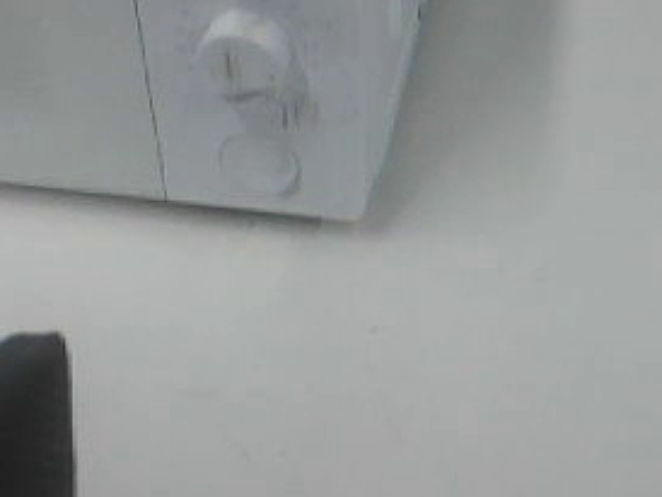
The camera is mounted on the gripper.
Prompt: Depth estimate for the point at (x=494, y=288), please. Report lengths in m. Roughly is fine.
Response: 0.54 m

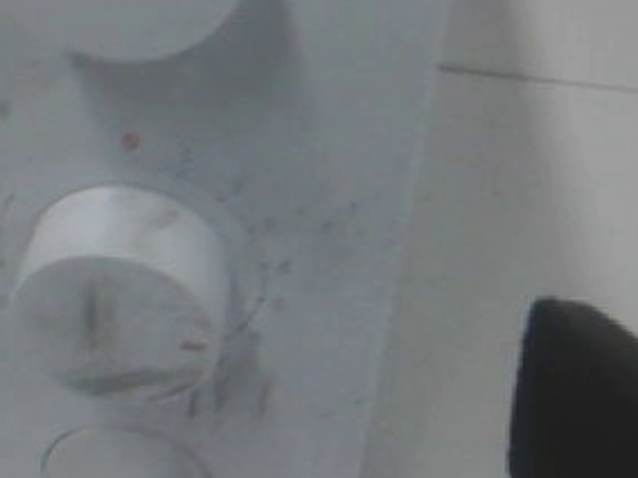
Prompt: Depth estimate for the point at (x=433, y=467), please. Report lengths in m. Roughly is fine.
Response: 0.32 m

